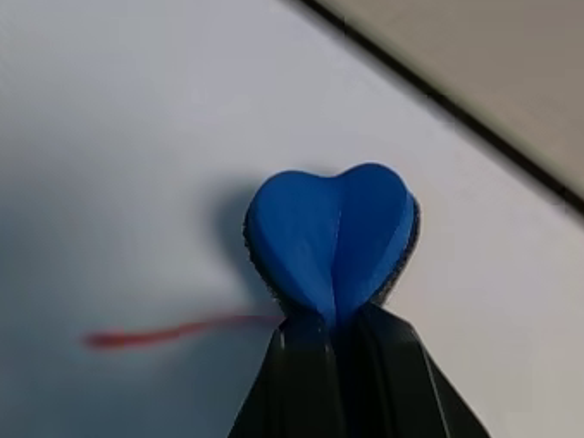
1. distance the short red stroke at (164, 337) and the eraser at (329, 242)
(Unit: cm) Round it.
7
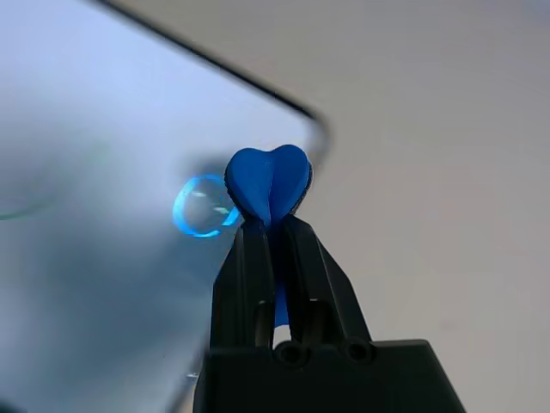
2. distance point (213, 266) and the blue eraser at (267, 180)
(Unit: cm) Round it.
9
